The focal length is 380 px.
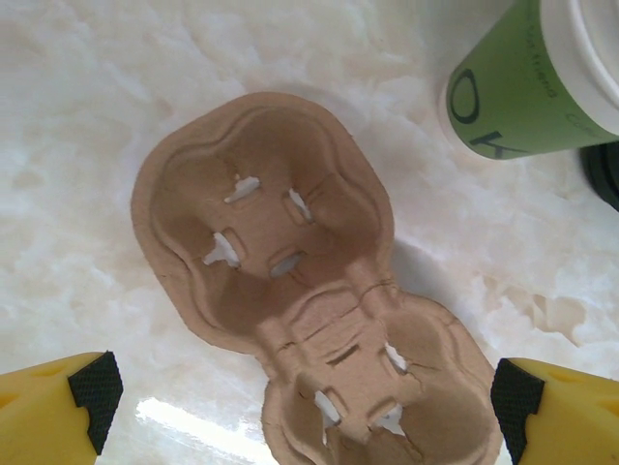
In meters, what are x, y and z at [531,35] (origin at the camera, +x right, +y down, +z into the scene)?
(0.086, -0.076, 0.142)

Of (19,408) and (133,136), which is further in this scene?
(133,136)

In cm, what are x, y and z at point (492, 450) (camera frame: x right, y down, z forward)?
(9.3, 10.5, 18.4)

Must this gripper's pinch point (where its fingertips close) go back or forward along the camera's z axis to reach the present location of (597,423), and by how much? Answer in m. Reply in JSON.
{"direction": "back", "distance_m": 0.031}

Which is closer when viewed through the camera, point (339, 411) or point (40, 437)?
point (40, 437)

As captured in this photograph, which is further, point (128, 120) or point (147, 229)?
point (128, 120)

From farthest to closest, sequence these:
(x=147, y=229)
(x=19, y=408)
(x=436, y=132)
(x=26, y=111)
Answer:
1. (x=436, y=132)
2. (x=26, y=111)
3. (x=147, y=229)
4. (x=19, y=408)

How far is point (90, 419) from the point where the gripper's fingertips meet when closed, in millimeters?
50

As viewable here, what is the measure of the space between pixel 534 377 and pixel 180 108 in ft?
0.653

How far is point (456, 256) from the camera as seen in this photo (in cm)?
23.0

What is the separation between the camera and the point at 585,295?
243 millimetres

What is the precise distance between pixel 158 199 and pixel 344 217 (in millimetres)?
88

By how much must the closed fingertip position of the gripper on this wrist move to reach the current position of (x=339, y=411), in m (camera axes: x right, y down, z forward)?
(0.020, 0.063, 0.116)

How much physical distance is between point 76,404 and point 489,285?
22.4 cm

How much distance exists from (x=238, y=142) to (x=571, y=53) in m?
0.132

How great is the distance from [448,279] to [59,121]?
23.4cm

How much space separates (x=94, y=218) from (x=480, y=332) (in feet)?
0.756

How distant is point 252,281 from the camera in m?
0.207

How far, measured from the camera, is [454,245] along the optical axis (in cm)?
23.0

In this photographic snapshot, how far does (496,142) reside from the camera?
195mm

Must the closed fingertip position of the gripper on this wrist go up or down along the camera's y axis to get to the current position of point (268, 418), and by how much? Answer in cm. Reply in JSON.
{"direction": "down", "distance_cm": 4.6}

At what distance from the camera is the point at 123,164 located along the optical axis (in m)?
0.202

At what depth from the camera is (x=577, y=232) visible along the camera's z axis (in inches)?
9.60

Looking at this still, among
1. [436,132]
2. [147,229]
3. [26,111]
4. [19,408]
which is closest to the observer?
[19,408]

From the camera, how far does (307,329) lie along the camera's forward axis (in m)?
0.167

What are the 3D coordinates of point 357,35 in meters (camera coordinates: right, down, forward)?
(0.032, -0.119, 0.224)

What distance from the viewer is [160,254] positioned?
0.160 meters
